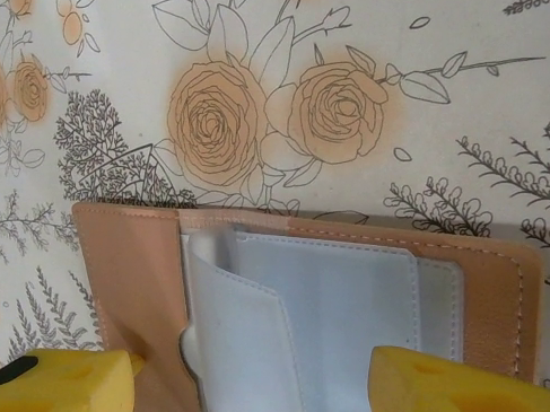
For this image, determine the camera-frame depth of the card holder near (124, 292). 17.0 centimeters
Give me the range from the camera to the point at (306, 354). 12.5 centimeters
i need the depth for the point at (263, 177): 13.1 centimeters
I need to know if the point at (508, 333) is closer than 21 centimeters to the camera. Yes
